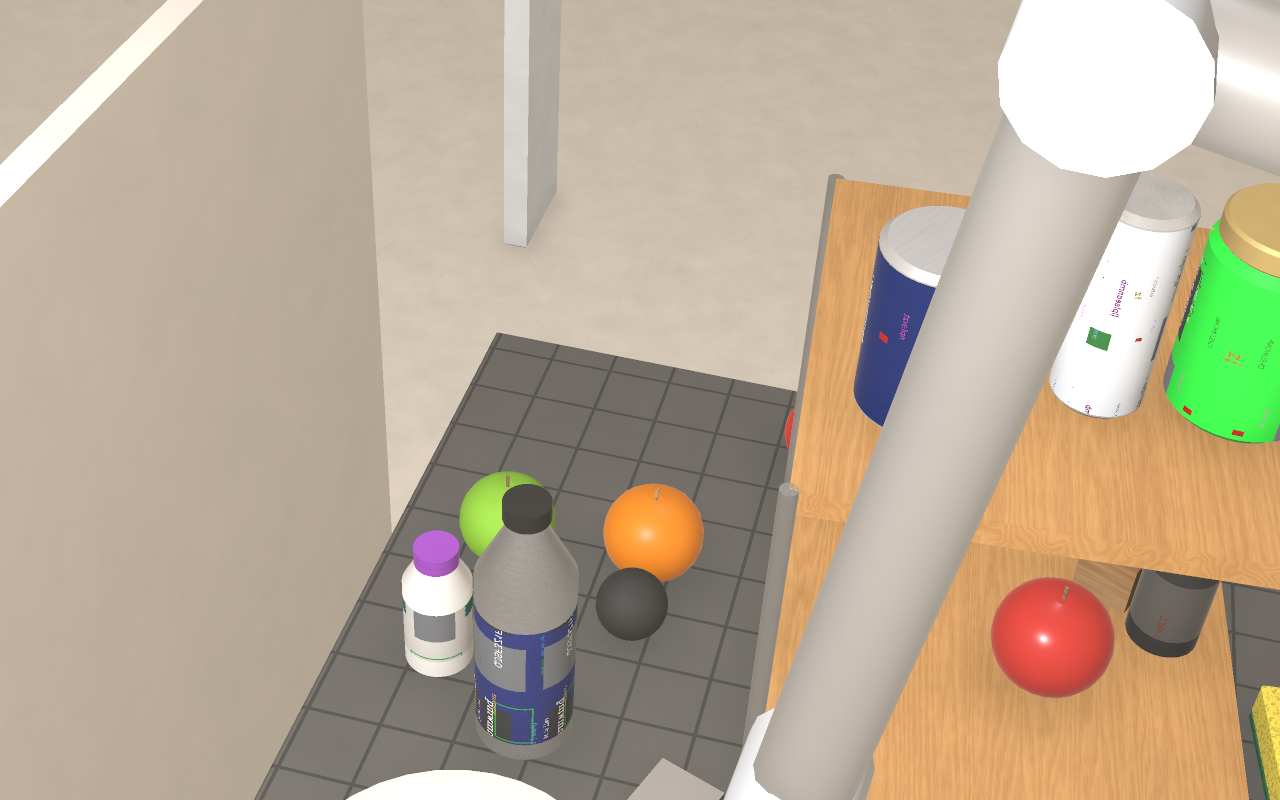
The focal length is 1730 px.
Q: How far is the can @ (1127, 303) from where the picture was taken, in inches?
A: 35.9 inches, roughly.
Q: depth of the bottle @ (437, 606)
Report lengths in inches.
A: Around 44.5 inches.
Q: Which has the larger distance to the camera, pixel (610, 476) or pixel (501, 695)?
A: Pixel (610, 476) is the more distant one.
Q: What's the distance between the ball @ (631, 604) and the can @ (1127, 303), in inches?
A: roughly 16.5 inches
Q: Checking: how far is the ball @ (631, 604) from my camera right now, in inches?
A: The depth is 46.3 inches.
